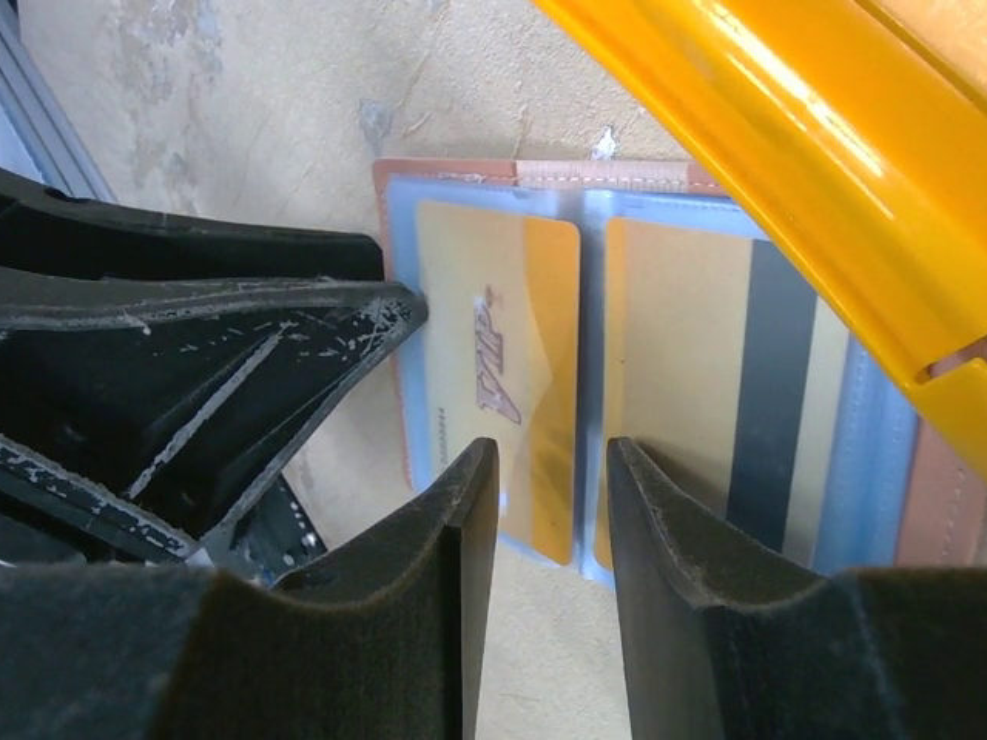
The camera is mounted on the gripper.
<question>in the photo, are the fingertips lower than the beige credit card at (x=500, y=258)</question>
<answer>Yes.</answer>
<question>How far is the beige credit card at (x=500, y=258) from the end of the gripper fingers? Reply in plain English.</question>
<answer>The beige credit card at (x=500, y=258) is 5cm away.</answer>
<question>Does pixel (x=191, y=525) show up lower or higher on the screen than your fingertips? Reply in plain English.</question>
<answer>Pixel (x=191, y=525) is lower in the image.</answer>
